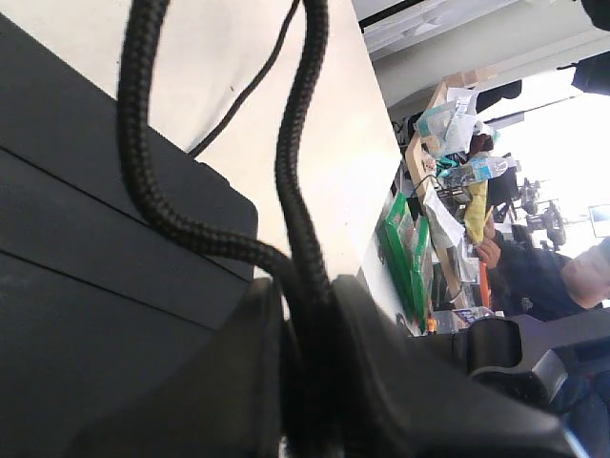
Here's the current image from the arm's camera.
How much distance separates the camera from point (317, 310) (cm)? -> Approximately 9.9 centimeters.
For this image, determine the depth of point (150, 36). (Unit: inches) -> 3.5 inches, roughly.
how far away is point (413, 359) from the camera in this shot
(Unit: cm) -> 7.6 centimeters.
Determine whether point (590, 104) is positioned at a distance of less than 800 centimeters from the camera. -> yes
